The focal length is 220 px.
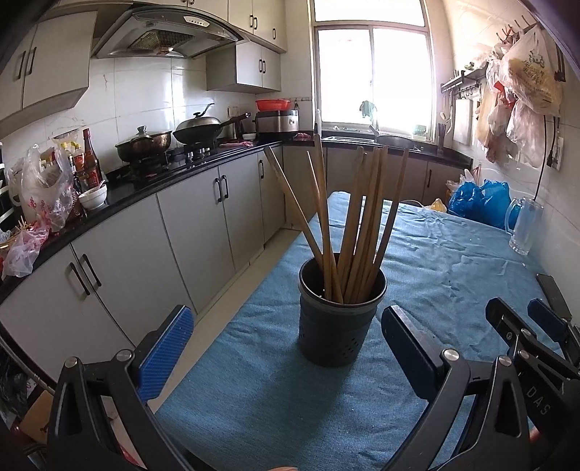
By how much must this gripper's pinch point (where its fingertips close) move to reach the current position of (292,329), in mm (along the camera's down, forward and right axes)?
(73, 132, 6)

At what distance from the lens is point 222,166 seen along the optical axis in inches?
41.92

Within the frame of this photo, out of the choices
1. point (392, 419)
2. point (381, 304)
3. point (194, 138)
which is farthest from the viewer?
point (194, 138)

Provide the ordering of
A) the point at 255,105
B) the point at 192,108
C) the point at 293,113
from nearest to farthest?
the point at 192,108 → the point at 293,113 → the point at 255,105

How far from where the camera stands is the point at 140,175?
33.51 inches

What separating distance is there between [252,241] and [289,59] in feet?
5.961

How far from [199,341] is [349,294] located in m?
1.037

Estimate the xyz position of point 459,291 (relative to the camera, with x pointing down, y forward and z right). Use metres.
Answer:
(0.085, 0.295, 0.295)

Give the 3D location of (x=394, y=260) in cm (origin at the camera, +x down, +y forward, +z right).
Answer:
(3.3, 38.0, 19.8)

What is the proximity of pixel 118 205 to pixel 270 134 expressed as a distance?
1.322m

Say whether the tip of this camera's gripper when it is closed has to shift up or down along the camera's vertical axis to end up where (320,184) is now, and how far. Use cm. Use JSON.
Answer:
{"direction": "up", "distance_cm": 9.8}

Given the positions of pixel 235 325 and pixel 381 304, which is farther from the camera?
pixel 381 304

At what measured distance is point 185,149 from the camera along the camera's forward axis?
113.8 cm

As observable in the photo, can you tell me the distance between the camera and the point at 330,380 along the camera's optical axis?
200 millimetres

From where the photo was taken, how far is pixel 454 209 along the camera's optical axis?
30.40 inches

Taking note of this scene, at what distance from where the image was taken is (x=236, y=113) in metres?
1.782

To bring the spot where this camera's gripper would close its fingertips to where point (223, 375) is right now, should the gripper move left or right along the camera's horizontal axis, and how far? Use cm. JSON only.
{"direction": "left", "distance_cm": 7.0}

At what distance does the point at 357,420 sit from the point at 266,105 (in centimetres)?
209.8

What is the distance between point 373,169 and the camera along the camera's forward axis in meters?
0.212

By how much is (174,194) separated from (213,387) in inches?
32.39

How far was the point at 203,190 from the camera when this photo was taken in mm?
976

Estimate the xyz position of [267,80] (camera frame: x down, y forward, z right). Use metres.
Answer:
(-1.441, 1.601, -0.186)

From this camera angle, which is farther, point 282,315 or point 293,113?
point 293,113

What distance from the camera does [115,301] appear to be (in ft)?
2.024

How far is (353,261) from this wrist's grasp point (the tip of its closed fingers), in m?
0.108

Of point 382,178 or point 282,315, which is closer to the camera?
point 382,178

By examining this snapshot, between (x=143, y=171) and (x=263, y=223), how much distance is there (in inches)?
36.51
